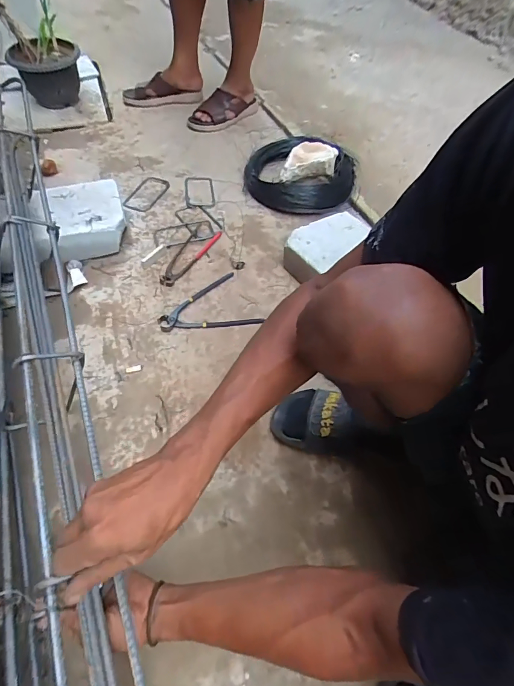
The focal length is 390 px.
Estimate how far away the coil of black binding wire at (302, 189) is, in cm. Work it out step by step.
Endpoints: (243, 175), (355, 175)
Actual size ≈ 30.8 cm
Size in pixels = 355 − 243 = 112 px
Distance from the camera = focal length × actual size / size in pixels = 390 × 30.8 / 112 = 107.2 cm
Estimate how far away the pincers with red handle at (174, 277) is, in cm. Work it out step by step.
Endpoints: (219, 231), (168, 287)
Actual size ≈ 17.7 cm
Size in pixels = √((219 − 168)² + (287 − 231)²) = 76 px
Distance from the camera = focal length × actual size / size in pixels = 390 × 17.7 / 76 = 90.8 cm
